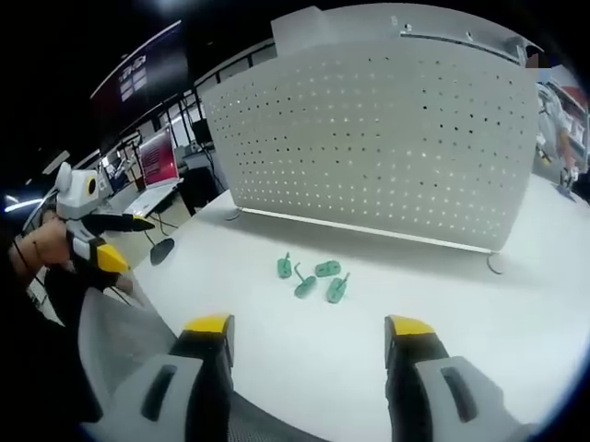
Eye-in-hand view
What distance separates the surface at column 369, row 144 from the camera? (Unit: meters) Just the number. 0.293
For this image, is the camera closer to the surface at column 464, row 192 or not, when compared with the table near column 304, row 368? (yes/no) no
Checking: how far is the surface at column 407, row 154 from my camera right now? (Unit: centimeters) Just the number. 27.0
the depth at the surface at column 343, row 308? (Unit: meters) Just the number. 0.276
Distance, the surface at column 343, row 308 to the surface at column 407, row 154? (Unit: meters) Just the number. 0.264
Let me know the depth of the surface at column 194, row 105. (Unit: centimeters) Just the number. 401.2
